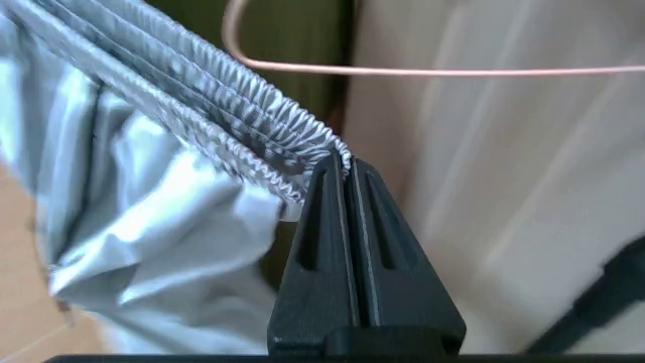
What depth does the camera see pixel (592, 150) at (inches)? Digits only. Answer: 13.7
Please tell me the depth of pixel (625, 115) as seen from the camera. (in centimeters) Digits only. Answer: 31.9
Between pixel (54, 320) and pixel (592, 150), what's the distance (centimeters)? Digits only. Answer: 120.8
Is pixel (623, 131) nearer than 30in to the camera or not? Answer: yes
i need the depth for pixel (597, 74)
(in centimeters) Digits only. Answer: 32.7
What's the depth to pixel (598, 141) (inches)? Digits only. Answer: 13.5
